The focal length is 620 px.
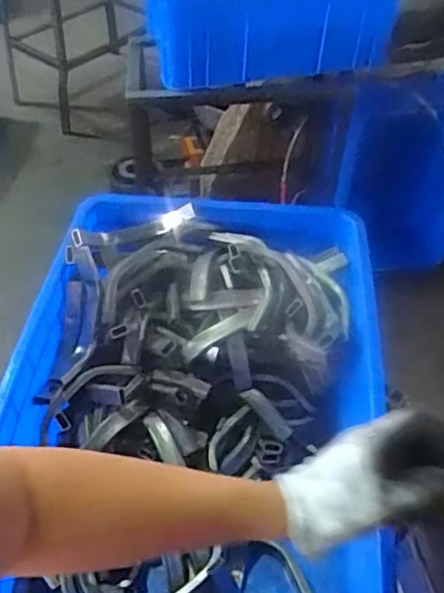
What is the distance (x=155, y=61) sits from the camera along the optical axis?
4.390 ft

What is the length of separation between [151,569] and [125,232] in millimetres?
396

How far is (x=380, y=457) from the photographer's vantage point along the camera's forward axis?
405 millimetres

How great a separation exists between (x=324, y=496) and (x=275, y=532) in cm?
4.1

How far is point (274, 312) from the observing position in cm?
71.2

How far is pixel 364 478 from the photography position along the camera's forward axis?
403mm

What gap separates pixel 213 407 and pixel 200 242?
20.1cm

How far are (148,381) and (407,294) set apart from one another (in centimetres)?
129.8

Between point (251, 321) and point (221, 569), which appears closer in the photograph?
point (221, 569)

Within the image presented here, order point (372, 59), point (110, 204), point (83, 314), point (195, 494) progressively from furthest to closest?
point (372, 59), point (110, 204), point (83, 314), point (195, 494)

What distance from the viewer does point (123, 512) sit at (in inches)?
15.18

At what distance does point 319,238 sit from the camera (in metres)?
0.781

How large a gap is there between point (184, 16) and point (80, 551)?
1.155m

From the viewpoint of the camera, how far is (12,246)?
202.0 centimetres

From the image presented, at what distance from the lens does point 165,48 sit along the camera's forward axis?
1.315 metres

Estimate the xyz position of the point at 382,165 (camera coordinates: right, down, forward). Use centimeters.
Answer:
(42.4, -34.8, 169.2)

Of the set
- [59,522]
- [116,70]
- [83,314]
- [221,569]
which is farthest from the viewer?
[116,70]

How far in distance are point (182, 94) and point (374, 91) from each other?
51.1cm

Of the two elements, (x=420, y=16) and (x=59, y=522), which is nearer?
(x=59, y=522)

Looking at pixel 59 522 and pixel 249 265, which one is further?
pixel 249 265

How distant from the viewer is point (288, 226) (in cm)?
77.8

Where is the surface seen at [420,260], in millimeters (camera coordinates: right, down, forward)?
(564, -103, 1820)

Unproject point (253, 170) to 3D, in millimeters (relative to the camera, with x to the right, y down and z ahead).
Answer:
(90, -368, 1835)
